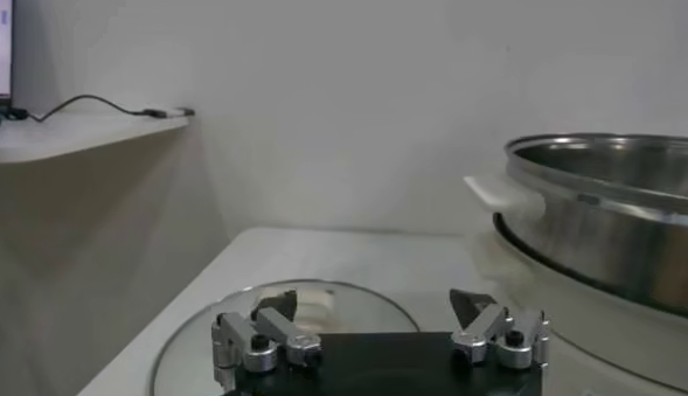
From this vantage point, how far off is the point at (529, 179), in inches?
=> 11.4
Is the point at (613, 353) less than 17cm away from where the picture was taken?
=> no
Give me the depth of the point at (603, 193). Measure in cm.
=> 23.7
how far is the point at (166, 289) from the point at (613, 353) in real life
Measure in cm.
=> 81.5
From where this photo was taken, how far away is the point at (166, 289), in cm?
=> 83.1
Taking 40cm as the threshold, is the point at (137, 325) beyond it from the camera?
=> yes
